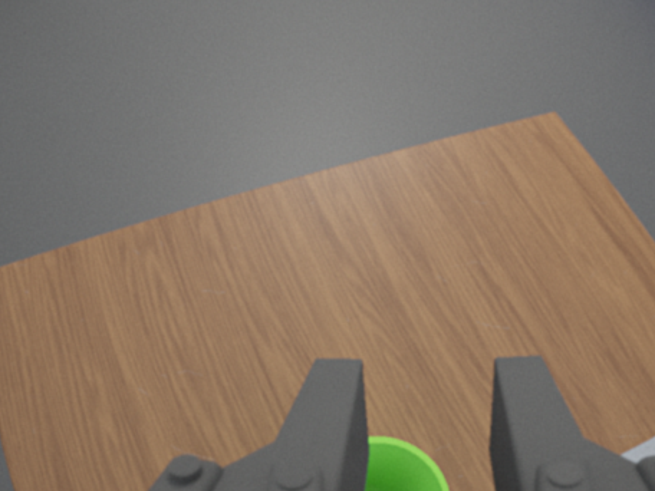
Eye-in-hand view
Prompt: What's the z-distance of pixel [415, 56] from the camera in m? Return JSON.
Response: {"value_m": 1.62}

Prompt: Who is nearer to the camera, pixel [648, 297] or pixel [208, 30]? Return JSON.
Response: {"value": "pixel [648, 297]"}

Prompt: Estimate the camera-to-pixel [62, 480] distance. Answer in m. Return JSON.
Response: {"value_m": 0.30}

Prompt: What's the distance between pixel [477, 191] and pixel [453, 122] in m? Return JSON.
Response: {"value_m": 1.09}

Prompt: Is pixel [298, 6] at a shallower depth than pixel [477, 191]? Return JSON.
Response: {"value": false}

